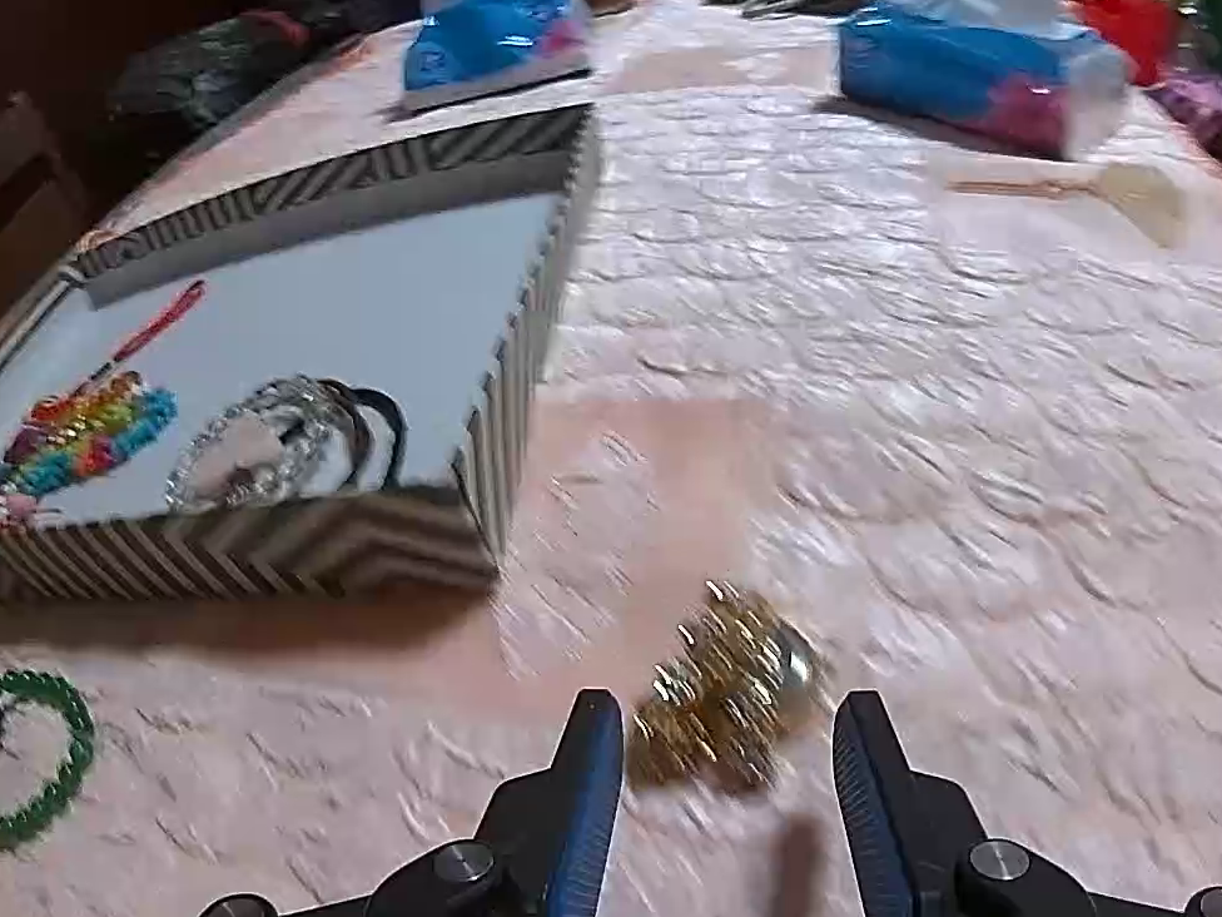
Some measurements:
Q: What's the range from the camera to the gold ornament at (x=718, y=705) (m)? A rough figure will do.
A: I'd say 0.14 metres.
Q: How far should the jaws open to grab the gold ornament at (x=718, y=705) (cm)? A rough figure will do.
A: Approximately 3 centimetres.
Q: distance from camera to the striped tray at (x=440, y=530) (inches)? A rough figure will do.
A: 6 inches from the camera.
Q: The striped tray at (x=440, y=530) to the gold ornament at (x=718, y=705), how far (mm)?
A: 69 millimetres
